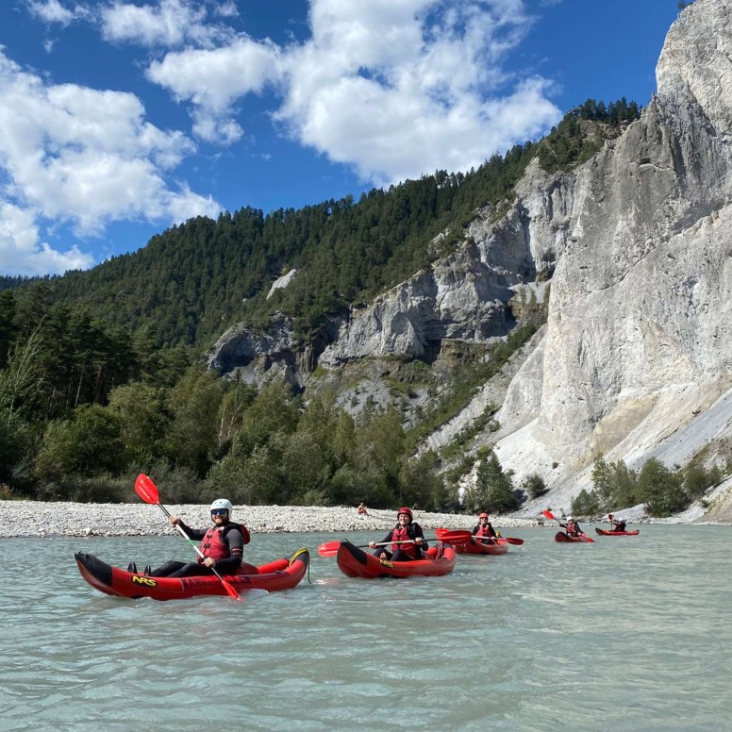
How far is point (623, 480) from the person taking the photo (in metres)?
45.8

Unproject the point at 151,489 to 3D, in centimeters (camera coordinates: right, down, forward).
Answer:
(-406, 233, 1239)

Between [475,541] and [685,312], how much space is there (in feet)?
154

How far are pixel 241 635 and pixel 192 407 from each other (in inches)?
1261

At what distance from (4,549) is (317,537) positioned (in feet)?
34.1

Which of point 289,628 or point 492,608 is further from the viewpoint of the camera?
point 492,608

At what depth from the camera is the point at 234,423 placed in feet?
156

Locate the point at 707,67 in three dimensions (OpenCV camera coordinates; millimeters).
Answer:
(33020, -28830, 63219)

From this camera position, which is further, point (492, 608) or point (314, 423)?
point (314, 423)

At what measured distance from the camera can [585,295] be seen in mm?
66125

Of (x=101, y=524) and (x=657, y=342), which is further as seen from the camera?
(x=657, y=342)

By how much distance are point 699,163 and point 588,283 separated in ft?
48.4

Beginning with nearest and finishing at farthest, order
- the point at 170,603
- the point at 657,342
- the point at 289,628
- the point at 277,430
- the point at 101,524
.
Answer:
the point at 289,628 < the point at 170,603 < the point at 101,524 < the point at 277,430 < the point at 657,342

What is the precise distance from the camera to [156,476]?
103 ft

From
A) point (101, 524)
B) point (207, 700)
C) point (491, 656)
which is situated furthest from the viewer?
point (101, 524)

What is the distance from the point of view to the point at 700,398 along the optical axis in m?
51.2

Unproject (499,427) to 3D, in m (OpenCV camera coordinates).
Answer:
(15.75, 7.29, 77.25)

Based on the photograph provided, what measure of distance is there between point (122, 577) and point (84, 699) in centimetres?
381

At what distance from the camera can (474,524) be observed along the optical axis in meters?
37.6

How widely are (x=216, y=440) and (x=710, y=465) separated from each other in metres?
32.1

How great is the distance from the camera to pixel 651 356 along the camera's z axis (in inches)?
2275

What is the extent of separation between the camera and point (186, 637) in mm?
7242

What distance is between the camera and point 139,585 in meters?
8.85
